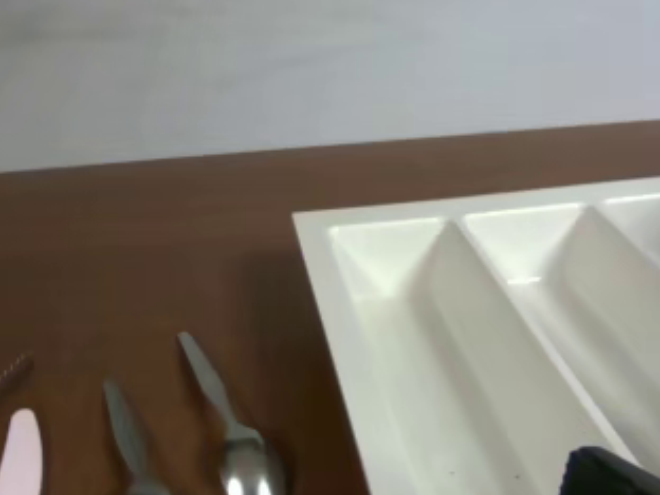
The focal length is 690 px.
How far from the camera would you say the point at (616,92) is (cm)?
Roughly 64.8 cm

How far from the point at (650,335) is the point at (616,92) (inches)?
Roughly 13.7 in

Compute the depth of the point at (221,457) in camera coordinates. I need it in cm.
Roughly 30.0 cm

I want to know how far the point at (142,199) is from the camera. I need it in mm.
Roughly 540 mm

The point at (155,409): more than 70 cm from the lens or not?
No

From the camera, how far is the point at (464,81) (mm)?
Roughly 619 mm

